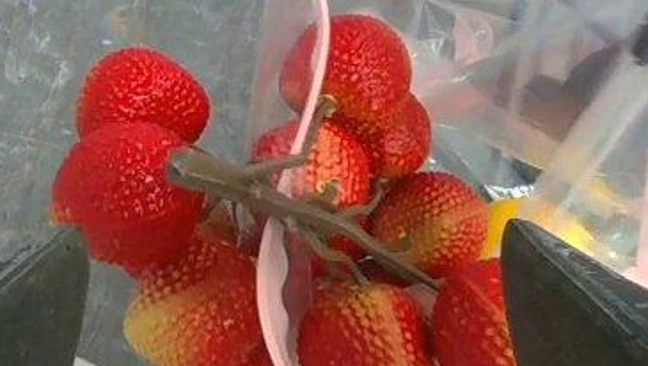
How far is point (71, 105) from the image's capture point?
0.462 metres

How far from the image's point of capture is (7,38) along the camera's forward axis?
1.544 feet

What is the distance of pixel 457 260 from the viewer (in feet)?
0.603

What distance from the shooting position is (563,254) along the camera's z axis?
12.3cm

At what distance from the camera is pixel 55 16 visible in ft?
1.601

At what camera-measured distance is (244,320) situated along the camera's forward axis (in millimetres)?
181

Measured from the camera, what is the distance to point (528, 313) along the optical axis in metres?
0.134

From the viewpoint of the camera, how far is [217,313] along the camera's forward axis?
0.588 ft

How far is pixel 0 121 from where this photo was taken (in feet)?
1.455
